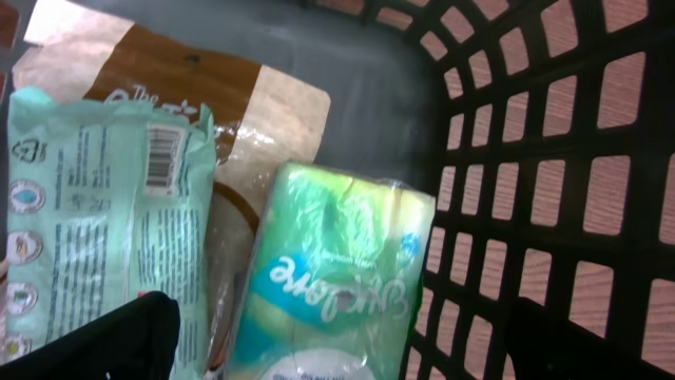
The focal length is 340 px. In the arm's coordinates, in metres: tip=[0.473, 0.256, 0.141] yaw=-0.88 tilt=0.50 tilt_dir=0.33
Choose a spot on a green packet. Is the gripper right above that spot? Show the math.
Green packet: at (113, 159)
Where the gripper would land: (332, 308)
Gap right in the image ≈ -0.082 m
Gap up in the image ≈ 0.046 m
Image right, in the arm's axes = (cos(yaw), sin(yaw)) = (cos(-0.88), sin(-0.88)) = (0.637, -0.771)
Image up, in the arm's axes = (-sin(yaw), cos(yaw)) = (0.771, 0.637)
Move = gap right × image right + gap up × image up = -0.082 × (0.637, -0.771) + 0.046 × (0.771, 0.637) = (-0.017, 0.093) m
Goal = tip + move = (0.473, 0.256) + (-0.017, 0.093) = (0.456, 0.349) m
Distance to move = √((-0.017)² + 0.093²) = 0.095 m
Lined up (within 0.02 m)? 0.095 ≥ 0.02, so no
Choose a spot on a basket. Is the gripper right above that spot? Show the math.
Basket: at (502, 96)
Where the gripper would land: (332, 308)
Gap right in the image ≈ 0.093 m
Gap up in the image ≈ 0.081 m
Image right, in the arm's axes = (cos(yaw), sin(yaw)) = (cos(-0.88), sin(-0.88)) = (0.637, -0.771)
Image up, in the arm's axes = (-sin(yaw), cos(yaw)) = (0.771, 0.637)
Move = gap right × image right + gap up × image up = 0.093 × (0.637, -0.771) + 0.081 × (0.771, 0.637) = (0.122, -0.020) m
Goal = tip + move = (0.473, 0.256) + (0.122, -0.020) = (0.595, 0.236) m
Distance to move = √(0.122² + (-0.020)²) = 0.124 m
Lined up (within 0.02 m)? 0.124 ≥ 0.02, so no
